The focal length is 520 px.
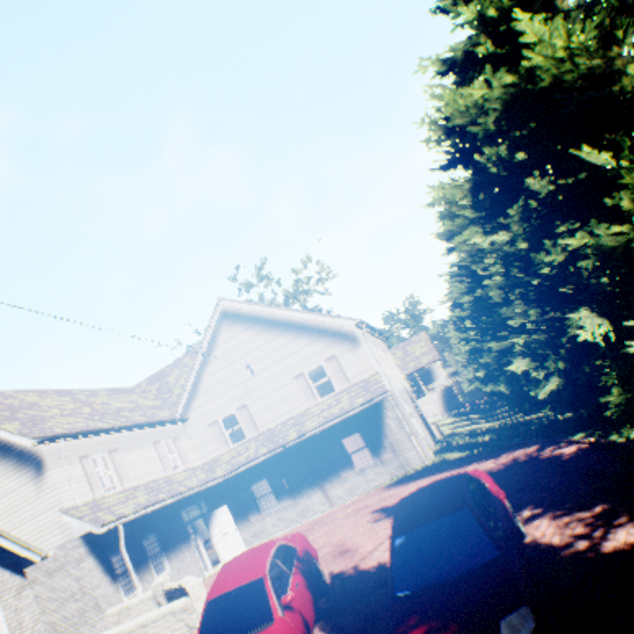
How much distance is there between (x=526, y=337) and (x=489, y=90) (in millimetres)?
12962

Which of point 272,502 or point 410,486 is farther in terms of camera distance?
point 272,502

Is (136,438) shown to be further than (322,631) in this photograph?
Yes

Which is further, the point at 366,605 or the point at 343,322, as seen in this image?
the point at 343,322

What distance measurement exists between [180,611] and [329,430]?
42.5 feet

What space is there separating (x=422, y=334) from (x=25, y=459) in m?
62.1

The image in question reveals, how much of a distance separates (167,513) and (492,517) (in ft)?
53.2

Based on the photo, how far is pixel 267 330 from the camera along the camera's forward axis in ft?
83.9

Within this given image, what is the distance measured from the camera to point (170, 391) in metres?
29.0

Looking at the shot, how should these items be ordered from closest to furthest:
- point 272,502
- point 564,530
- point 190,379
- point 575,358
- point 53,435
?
point 564,530
point 575,358
point 53,435
point 190,379
point 272,502

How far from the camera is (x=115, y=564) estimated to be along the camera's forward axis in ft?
56.1

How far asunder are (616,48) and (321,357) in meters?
17.7

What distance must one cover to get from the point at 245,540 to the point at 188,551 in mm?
4319

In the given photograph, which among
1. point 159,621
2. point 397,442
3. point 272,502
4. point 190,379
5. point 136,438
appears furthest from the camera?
point 272,502

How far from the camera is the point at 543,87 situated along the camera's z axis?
935 centimetres

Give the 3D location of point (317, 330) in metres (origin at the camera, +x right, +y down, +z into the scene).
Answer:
(-0.13, 0.74, 24.98)

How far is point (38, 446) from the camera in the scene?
16.4 m

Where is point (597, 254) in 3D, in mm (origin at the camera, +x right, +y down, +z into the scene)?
(4437, -979, 9314)

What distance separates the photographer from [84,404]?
23.5m

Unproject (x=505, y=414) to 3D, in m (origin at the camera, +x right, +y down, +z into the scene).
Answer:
(14.64, 7.95, 44.27)

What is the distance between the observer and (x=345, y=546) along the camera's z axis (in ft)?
43.0

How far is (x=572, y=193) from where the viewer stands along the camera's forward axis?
941 centimetres

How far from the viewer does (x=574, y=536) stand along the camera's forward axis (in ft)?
29.6
